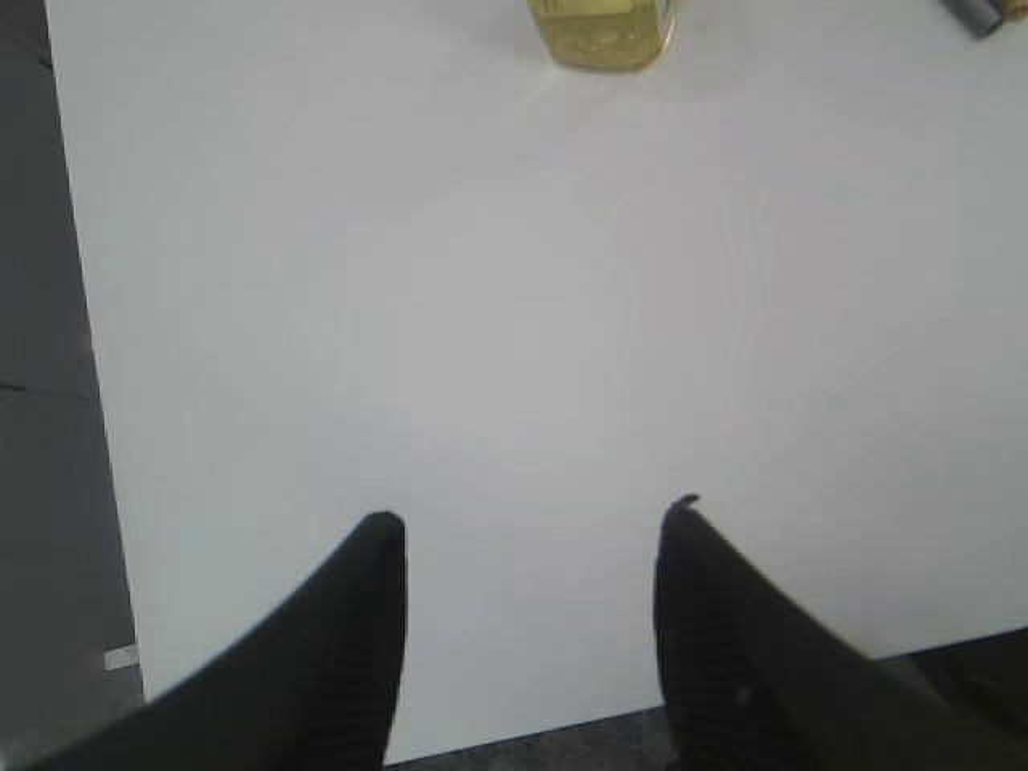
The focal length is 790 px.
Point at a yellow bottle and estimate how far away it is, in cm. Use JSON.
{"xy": [587, 32], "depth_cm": 36.2}
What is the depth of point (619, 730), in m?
0.34
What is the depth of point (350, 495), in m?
0.39
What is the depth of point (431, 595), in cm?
37.0
